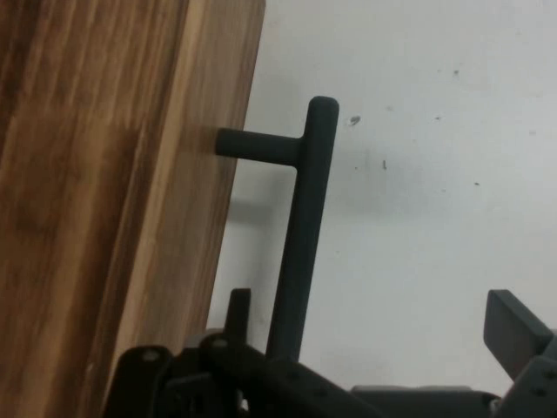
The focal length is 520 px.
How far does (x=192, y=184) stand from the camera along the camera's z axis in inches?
8.47

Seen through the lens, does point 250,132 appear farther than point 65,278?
Yes

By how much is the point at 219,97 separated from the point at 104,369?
12.7 cm

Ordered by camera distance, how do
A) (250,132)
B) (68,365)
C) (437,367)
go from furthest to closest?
(437,367), (250,132), (68,365)

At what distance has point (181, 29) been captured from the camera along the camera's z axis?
0.602ft

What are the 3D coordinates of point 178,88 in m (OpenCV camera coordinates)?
(-0.034, -0.041, 0.181)

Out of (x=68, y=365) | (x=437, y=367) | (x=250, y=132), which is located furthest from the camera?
(x=437, y=367)

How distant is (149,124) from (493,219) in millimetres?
211

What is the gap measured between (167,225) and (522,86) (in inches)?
9.36

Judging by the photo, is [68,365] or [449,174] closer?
[68,365]

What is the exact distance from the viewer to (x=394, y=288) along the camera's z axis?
0.303 meters

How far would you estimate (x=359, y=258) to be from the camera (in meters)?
0.308

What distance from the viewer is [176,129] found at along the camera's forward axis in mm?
181

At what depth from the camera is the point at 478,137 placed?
1.025 feet

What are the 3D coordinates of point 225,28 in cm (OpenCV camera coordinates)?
(-2.3, -7.9, 23.1)

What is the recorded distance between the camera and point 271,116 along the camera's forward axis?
1.072 ft

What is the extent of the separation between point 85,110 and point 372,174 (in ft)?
0.594

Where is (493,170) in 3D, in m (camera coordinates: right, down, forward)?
(0.124, -0.022, 0.308)

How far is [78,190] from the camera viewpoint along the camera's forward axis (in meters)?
0.178

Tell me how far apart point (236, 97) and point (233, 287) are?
11.1cm

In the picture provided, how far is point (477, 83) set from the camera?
1.042ft

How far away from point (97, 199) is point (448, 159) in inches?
8.32

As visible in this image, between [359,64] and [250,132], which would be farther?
[359,64]
